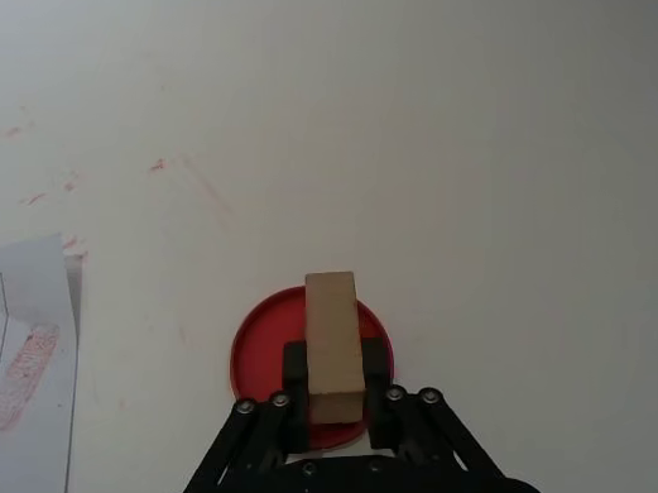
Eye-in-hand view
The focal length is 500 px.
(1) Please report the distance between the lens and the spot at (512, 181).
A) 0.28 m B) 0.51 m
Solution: A
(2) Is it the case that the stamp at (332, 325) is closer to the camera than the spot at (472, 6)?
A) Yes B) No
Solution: A
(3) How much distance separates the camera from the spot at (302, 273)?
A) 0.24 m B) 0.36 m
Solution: A
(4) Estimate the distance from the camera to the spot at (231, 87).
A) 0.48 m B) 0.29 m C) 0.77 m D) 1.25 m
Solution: B
